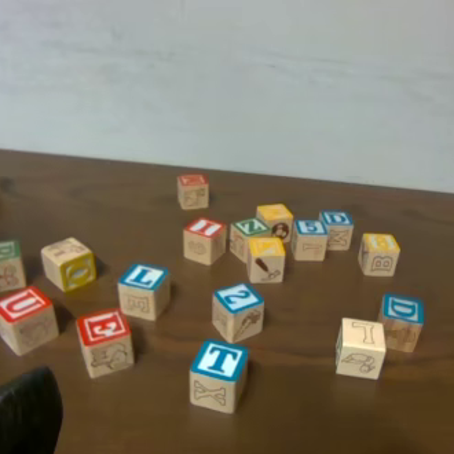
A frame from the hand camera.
Operator: Which one's nearer to the gripper jaws — the red-lettered block near 103,329 or the cube near 218,376? Answer in a sentence.
Robot: Of the red-lettered block near 103,329 and the cube near 218,376, the one closer to the gripper's fingertips is the cube.
